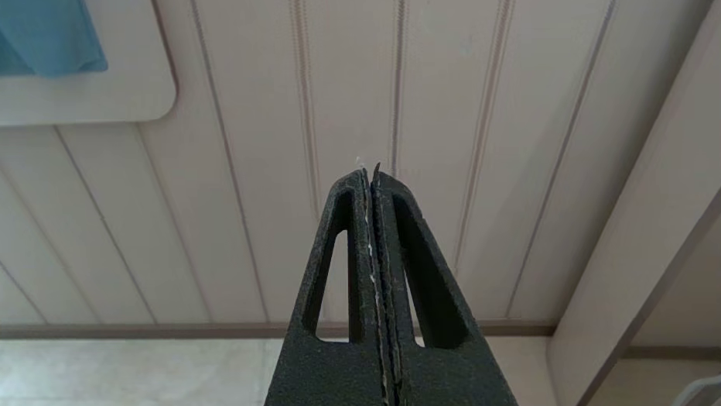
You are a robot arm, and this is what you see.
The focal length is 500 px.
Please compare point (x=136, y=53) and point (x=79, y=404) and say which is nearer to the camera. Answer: Point (x=136, y=53).
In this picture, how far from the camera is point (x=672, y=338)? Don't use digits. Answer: One hundred four centimetres.
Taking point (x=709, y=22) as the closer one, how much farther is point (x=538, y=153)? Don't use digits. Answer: Eighteen centimetres.
